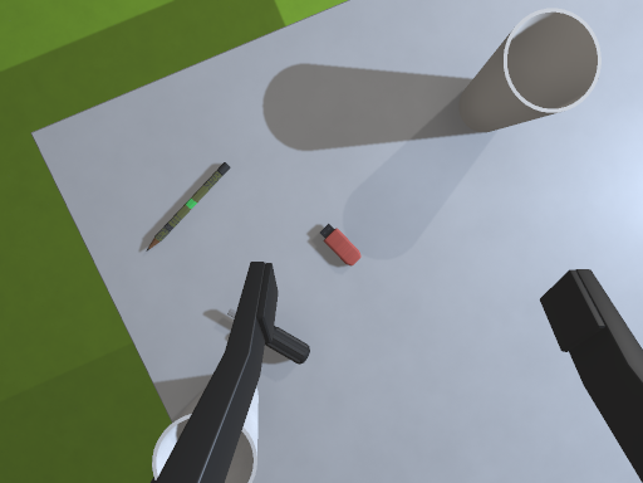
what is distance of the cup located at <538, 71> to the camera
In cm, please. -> 31.2
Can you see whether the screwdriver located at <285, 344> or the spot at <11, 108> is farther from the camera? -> spot at <11, 108>
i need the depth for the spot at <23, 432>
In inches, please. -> 40.9
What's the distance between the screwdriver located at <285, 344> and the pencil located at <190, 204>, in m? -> 0.170
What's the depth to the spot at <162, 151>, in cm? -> 34.1
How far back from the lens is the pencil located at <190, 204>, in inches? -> 13.3
